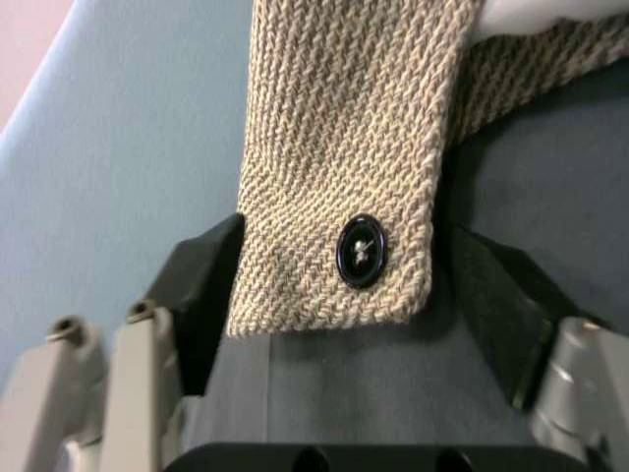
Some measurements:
I need to know which of the cuff seen at (343,138) and point (218,141) is farther from the camera.

point (218,141)

Distance of point (198,52) from the lens?

around 0.470 metres

what depth is point (553,225) at

around 0.101 metres

Say whether point (236,99) sits closer to the lens than point (357,107) does. (Y/N)

N

